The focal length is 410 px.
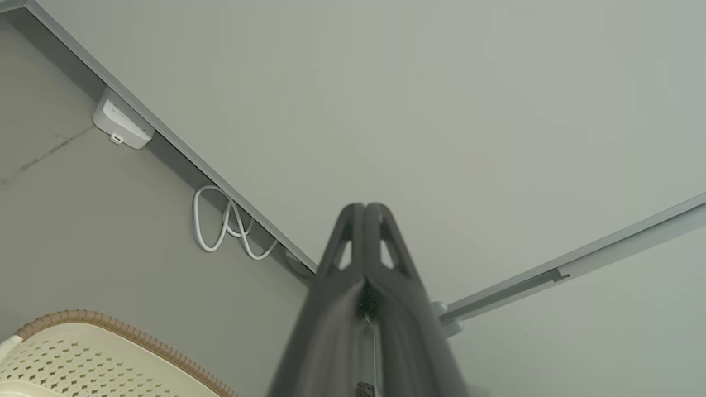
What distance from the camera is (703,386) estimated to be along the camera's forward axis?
1.015 metres

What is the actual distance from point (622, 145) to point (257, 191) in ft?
2.183

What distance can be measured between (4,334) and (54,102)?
1.231ft

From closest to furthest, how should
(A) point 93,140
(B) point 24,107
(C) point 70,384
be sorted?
(C) point 70,384
(B) point 24,107
(A) point 93,140

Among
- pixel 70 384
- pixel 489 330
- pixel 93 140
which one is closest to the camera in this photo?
pixel 70 384

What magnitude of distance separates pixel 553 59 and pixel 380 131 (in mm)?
294

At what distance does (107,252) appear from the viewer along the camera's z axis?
61.3 centimetres

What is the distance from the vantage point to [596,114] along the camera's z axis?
64.1cm

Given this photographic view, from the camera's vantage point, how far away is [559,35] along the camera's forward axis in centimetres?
57.8

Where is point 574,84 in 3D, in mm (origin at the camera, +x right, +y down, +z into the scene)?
(354, -181, 616)

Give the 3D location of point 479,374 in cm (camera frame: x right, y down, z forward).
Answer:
(34.0, 46.9, 107.0)

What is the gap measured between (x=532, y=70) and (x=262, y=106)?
1.449 feet

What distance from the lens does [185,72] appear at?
0.665 m

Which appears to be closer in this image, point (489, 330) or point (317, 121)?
point (317, 121)

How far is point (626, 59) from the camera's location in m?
0.585

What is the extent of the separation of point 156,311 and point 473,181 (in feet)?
1.862

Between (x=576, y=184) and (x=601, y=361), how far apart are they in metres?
0.563

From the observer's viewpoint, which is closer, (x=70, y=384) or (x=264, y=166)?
(x=70, y=384)

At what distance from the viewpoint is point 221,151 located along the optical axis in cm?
74.6

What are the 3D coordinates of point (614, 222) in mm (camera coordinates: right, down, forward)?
(513, 48, 759)

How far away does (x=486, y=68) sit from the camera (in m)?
0.616

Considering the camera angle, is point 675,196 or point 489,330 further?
point 489,330

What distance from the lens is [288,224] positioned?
0.830 metres
